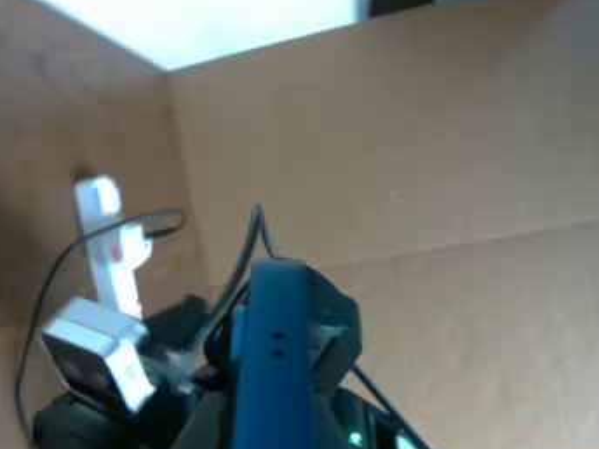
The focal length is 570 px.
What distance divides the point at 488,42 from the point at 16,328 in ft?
2.708

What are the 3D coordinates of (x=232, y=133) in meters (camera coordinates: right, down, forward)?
(-0.124, -0.167, 1.026)

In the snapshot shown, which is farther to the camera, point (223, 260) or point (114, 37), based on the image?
point (223, 260)

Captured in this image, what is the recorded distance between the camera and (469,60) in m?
0.953

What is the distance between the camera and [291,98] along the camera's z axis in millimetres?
1007

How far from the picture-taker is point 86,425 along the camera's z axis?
0.842 ft

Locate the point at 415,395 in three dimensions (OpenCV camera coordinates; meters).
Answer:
(0.201, 0.300, 1.002)

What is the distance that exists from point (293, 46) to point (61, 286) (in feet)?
2.039

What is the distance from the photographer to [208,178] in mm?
1037

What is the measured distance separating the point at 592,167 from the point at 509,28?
0.865 ft

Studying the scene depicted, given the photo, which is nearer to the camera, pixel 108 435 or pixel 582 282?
pixel 108 435

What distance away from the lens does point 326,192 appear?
1007mm

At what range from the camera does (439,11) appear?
37.62 inches

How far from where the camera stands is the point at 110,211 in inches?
25.30

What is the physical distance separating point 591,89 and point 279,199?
21.23 inches

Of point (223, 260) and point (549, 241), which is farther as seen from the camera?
point (223, 260)

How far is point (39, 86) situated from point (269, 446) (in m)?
0.613

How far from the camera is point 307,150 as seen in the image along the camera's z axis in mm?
1008

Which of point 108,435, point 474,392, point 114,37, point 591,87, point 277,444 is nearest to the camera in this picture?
point 277,444

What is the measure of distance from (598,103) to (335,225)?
0.466 meters

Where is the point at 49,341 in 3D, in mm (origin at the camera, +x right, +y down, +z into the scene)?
(-107, 50, 237)

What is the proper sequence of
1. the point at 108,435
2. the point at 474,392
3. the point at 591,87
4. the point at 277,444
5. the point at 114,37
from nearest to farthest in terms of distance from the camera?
the point at 277,444 → the point at 108,435 → the point at 114,37 → the point at 591,87 → the point at 474,392

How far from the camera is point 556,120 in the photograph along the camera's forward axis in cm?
93.7
